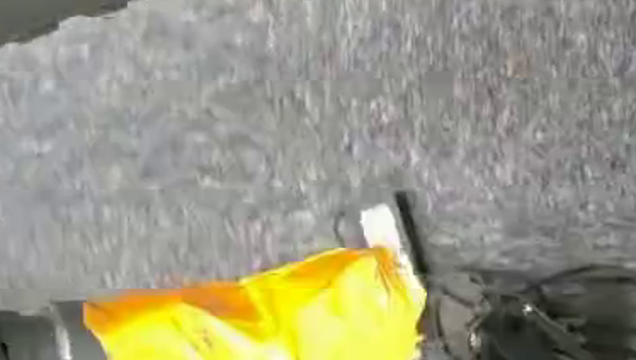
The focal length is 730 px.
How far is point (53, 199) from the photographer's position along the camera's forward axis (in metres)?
1.041

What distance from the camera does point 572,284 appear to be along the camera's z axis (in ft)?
2.301

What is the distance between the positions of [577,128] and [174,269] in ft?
1.746

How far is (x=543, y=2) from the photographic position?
27.37 inches

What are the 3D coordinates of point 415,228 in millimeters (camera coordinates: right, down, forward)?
(108, 52, 791)

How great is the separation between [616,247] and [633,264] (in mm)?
23

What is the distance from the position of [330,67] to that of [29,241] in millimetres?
522

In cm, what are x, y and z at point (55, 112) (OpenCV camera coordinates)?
(-34.6, -9.2, 102.8)

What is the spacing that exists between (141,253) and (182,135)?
0.169m

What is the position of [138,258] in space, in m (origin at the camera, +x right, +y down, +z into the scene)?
(-0.225, 0.099, 0.986)

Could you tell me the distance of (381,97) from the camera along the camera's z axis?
79.3 centimetres

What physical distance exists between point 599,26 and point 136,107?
1.896 feet

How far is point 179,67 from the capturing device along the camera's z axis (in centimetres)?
92.1

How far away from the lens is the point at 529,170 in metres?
0.723

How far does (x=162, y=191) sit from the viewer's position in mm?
954

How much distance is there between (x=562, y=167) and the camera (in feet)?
2.319

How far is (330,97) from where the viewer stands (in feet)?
2.702
